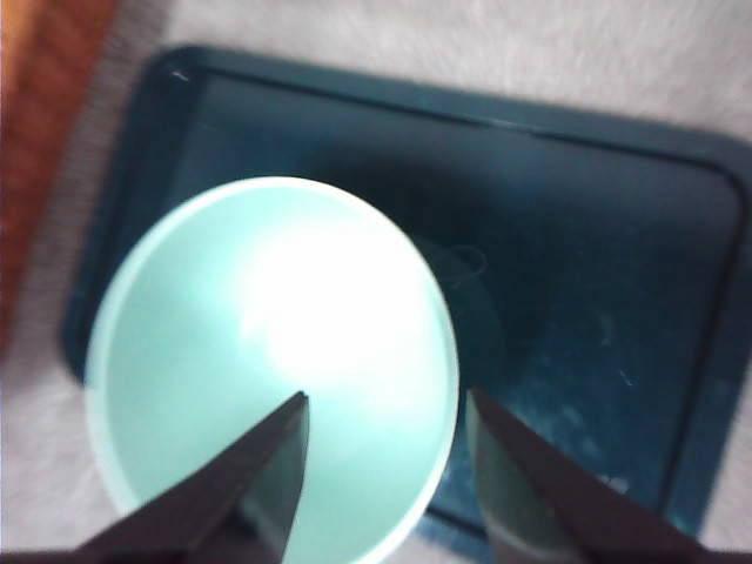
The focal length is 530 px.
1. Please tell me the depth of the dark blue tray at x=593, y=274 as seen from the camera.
0.18 m.
